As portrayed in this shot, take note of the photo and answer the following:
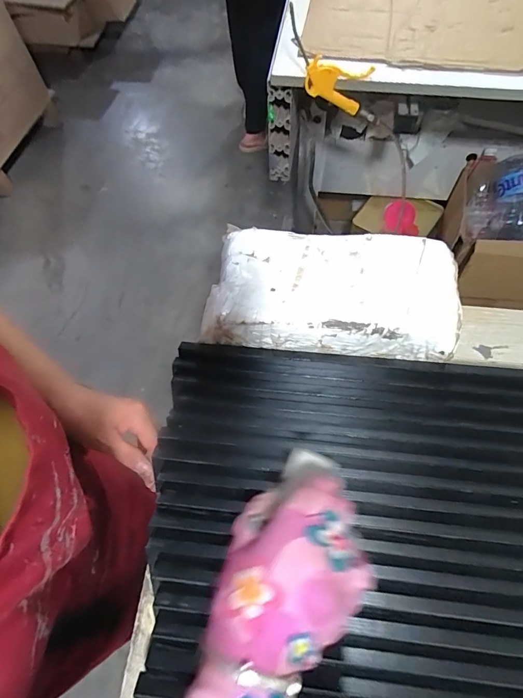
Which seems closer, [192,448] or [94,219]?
[192,448]

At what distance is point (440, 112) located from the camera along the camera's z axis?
42.55 inches

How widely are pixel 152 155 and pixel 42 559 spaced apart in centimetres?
236.7

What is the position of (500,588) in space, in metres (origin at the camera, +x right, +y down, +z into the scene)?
(0.190, 0.190, 0.308)

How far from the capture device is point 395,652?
0.291 meters

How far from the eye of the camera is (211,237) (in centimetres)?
172.4

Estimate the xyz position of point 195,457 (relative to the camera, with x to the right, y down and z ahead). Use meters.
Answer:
(-0.062, 0.101, 0.360)

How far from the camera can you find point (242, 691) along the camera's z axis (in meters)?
0.209

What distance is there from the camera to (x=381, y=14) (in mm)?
820

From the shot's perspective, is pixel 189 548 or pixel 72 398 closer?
pixel 189 548

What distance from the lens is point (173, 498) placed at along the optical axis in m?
0.344

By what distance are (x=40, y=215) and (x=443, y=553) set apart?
2227mm

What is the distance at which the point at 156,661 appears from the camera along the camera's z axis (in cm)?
29.3

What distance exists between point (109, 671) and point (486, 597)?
3.871 ft

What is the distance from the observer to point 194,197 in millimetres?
1944

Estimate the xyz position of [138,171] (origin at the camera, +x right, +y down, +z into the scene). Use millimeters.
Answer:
(-676, -977, 2132)

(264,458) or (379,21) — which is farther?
(379,21)

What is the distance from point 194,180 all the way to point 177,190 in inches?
4.28

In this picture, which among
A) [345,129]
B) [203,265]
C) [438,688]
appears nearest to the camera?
[438,688]

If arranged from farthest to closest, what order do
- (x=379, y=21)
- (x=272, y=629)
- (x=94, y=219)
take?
1. (x=94, y=219)
2. (x=379, y=21)
3. (x=272, y=629)

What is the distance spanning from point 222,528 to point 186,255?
5.000ft

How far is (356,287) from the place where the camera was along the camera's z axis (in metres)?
0.366

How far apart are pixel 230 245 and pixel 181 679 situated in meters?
0.374
